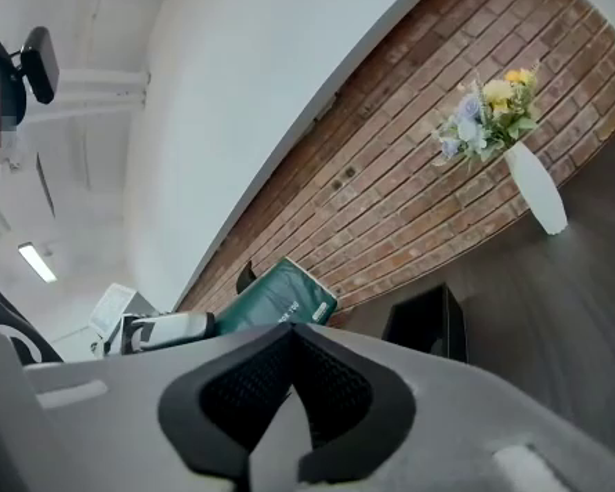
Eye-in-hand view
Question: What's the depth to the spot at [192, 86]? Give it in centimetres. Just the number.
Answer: 75.3

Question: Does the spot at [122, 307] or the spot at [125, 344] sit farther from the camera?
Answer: spot at [122, 307]

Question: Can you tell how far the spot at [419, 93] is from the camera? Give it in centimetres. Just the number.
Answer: 47.8

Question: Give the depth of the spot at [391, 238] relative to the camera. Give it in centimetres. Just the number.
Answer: 68.9

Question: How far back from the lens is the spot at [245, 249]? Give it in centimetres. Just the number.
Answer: 117.1

